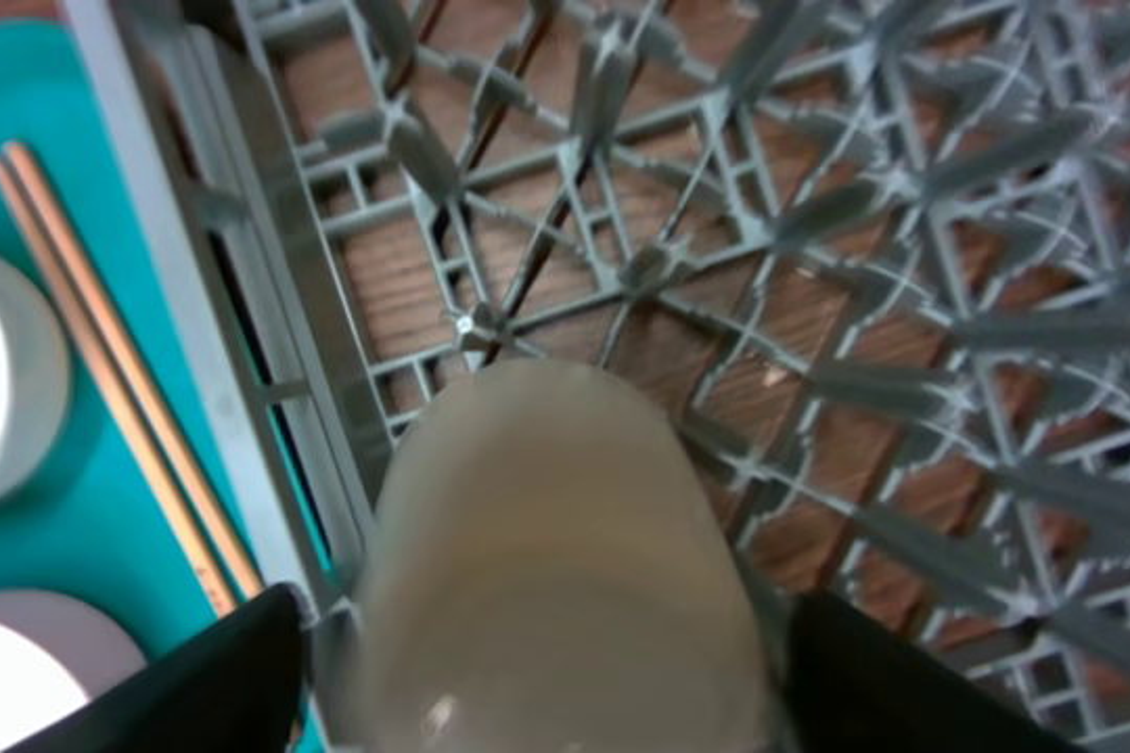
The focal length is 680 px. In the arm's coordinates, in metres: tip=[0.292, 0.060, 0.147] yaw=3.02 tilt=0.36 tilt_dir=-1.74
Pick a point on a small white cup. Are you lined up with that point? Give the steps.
Small white cup: at (551, 563)
Where the gripper would land: (544, 622)
Error right in the picture ≈ 0.001 m
Error up in the picture ≈ 0.014 m
Picture right, in the arm's axes = (cos(yaw), sin(yaw)) = (cos(3.02), sin(3.02)) = (-0.993, 0.121)
Picture up, in the arm's axes = (-sin(yaw), cos(yaw)) = (-0.121, -0.993)
Move = error right × picture right + error up × picture up = 0.001 × (-0.993, 0.121) + 0.014 × (-0.121, -0.993) = (-0.003, -0.014) m
Goal = tip + move = (0.292, 0.060) + (-0.003, -0.014) = (0.289, 0.046) m
Distance to move = √((-0.003)² + (-0.014)²) = 0.014 m
Lined up (within 0.02 m)? 0.014 < 0.02, so yes
